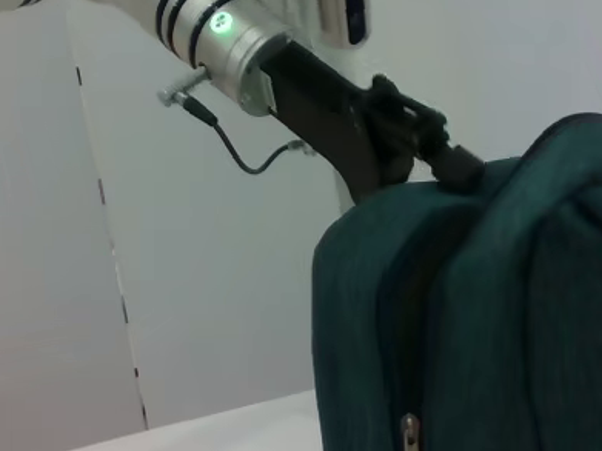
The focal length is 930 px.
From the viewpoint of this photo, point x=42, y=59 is 5 feet away.
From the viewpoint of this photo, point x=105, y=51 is 5 feet away.
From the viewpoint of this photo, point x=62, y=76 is 5 feet away.
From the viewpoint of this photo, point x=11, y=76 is 5 feet away.
